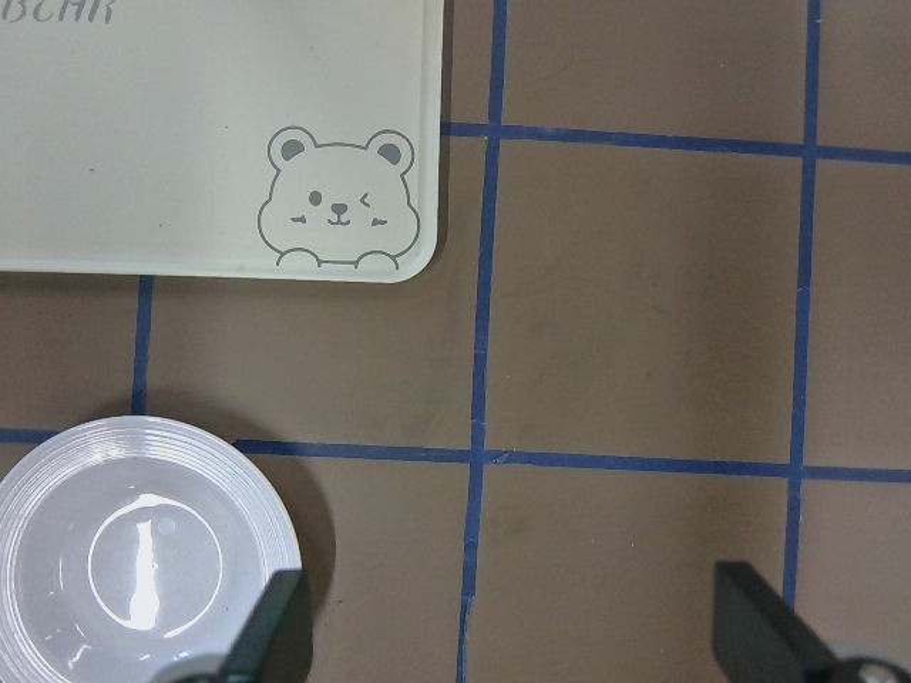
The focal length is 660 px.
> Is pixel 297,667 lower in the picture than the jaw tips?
yes
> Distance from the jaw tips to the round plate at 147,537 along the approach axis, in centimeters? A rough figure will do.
30 centimeters
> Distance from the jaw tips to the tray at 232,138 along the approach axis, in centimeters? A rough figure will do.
34 centimeters
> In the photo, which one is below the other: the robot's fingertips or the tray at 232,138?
the robot's fingertips
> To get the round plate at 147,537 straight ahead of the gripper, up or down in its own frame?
down
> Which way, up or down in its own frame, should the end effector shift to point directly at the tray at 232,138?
up
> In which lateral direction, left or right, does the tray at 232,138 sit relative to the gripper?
left
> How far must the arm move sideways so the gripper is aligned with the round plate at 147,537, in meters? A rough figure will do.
0.23 meters to the left
